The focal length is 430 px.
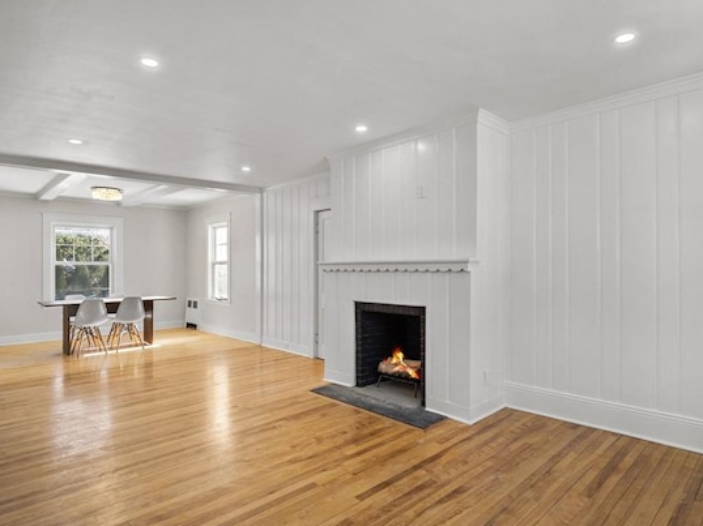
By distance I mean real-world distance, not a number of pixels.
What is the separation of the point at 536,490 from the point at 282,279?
4981 mm

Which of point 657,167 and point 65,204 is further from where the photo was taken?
point 65,204

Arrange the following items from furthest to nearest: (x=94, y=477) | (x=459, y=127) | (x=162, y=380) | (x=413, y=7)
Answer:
(x=162, y=380)
(x=459, y=127)
(x=94, y=477)
(x=413, y=7)

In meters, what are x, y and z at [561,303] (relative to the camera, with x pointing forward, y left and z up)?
(3.60, -1.80, -0.35)

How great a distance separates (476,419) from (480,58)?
275 cm

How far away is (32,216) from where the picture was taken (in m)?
8.05

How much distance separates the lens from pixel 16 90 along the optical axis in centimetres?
336

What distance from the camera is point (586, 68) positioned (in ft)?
9.37

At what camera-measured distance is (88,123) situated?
13.4 feet

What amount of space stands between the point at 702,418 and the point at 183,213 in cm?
962

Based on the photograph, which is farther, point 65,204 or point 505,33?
point 65,204

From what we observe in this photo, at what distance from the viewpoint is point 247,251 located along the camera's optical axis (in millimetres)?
7965

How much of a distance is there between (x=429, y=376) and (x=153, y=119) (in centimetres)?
339

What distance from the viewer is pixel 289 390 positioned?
454 centimetres

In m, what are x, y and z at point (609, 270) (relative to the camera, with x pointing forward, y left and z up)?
(3.32, -2.05, -0.06)

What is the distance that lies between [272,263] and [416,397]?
12.1 feet

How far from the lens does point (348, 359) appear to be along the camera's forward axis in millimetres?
4710

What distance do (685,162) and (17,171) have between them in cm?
769

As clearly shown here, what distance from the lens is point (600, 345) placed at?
3.36 m

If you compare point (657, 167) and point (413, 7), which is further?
point (657, 167)

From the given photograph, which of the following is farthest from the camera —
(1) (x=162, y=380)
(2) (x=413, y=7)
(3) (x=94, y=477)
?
(1) (x=162, y=380)

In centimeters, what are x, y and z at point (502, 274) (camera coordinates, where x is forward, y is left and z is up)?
(391, -140, -11)

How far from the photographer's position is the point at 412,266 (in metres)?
4.00
